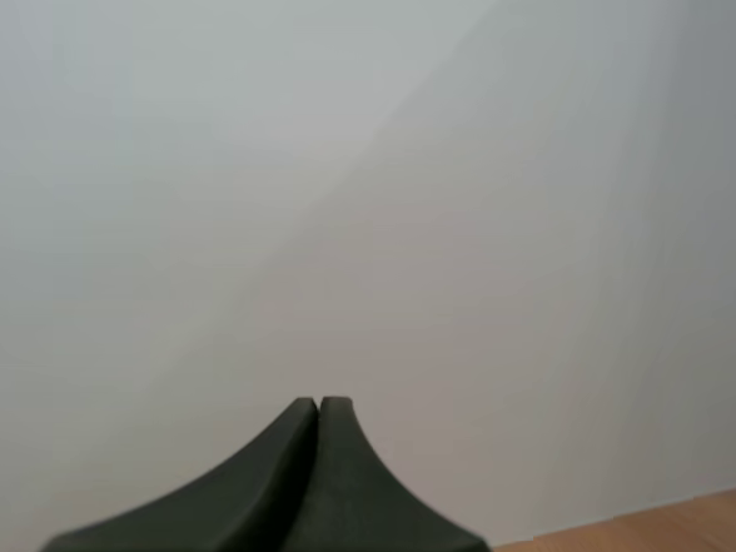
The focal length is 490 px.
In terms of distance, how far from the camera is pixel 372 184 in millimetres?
399

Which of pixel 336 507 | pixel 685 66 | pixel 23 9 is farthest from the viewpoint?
pixel 685 66

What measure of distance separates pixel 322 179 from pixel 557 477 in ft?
1.102

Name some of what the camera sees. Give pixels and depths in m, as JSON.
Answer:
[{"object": "tabletop", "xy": [674, 531], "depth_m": 0.403}]

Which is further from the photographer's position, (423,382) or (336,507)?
(423,382)

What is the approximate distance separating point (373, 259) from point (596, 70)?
251 millimetres

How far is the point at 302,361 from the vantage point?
403 millimetres

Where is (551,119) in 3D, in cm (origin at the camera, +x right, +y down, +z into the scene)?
(15.6, -13.3, 41.1)

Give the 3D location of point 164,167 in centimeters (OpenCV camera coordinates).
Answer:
(-15.9, -8.5, 38.2)

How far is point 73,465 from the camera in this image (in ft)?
1.297

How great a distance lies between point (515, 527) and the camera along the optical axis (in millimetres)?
432

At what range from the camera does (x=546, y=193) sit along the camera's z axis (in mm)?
413

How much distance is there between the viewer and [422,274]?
1.334 ft

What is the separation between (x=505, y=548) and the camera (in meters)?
0.427

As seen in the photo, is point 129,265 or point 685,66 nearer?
point 129,265

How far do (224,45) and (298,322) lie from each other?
226 millimetres

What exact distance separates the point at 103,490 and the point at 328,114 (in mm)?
361

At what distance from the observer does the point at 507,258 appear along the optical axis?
41.3 centimetres
